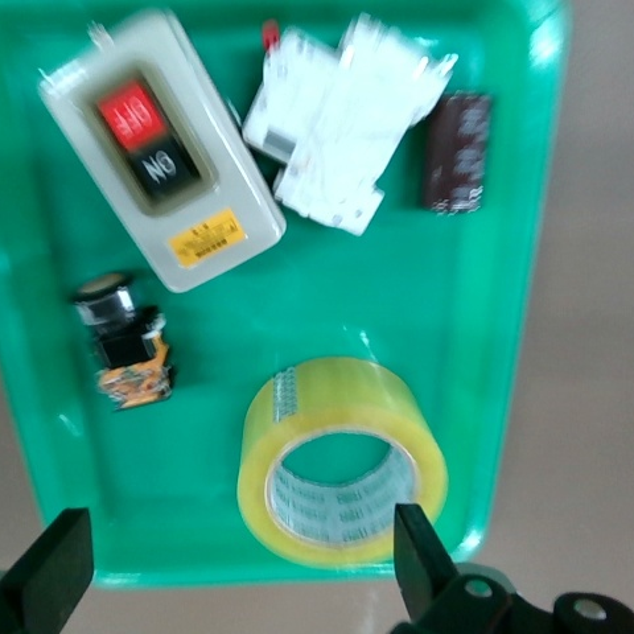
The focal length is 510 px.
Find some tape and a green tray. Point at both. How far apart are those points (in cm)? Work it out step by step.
Tape: pixel (324, 525), depth ≈ 29.9 cm
Green tray: pixel (436, 307), depth ≈ 27.9 cm
Difference across the image ≈ 14.0 cm
Depth difference = 29.9 − 27.9 = 2.0 cm
Straight-line distance = √(difference across the image² + depth difference²) = √(14.0² + 2.0²) = 14.1 cm
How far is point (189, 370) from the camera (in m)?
0.29
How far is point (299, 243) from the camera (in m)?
0.26
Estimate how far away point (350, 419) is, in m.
0.25
